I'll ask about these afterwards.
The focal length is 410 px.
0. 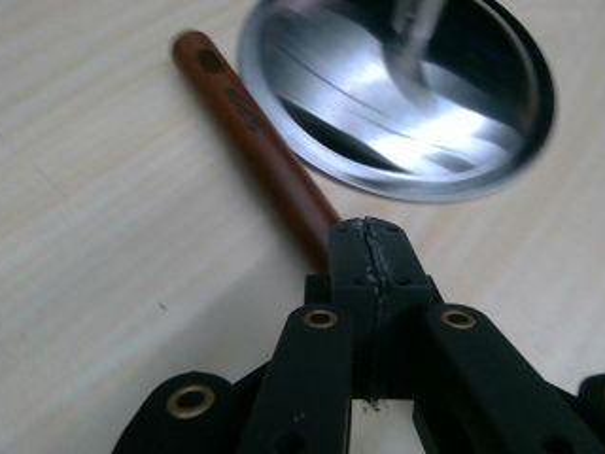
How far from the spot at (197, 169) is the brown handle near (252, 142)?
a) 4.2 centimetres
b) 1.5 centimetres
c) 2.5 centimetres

c

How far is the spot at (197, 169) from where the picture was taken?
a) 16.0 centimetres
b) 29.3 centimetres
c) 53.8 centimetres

a

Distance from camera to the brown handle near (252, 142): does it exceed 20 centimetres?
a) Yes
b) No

b

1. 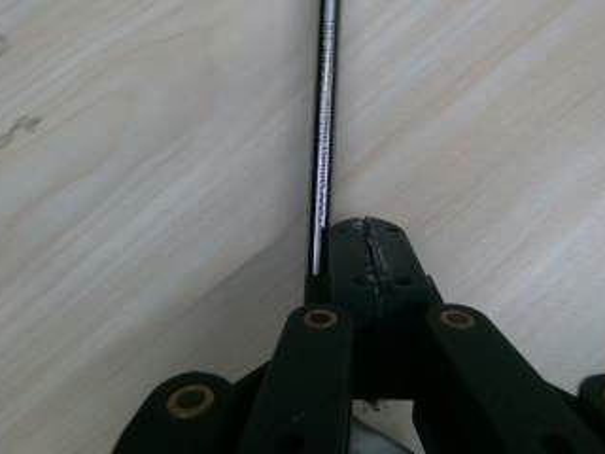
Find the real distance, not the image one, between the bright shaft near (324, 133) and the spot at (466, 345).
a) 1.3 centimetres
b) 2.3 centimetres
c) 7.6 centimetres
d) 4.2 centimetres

c

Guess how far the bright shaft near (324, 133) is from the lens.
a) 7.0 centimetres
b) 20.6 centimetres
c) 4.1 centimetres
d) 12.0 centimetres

d

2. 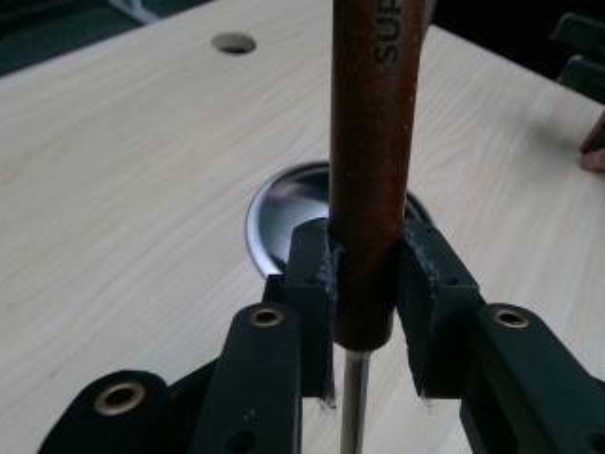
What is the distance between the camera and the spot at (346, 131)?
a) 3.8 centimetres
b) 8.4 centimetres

b

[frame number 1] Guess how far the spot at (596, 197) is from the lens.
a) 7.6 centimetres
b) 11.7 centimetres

b

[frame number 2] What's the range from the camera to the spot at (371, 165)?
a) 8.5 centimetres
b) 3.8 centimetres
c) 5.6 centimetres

a

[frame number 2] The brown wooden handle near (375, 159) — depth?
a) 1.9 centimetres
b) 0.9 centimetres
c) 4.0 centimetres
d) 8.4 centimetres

d

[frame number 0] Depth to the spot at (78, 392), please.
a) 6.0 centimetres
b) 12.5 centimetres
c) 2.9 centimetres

b

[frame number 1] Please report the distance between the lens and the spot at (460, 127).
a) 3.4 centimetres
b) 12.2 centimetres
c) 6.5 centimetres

b

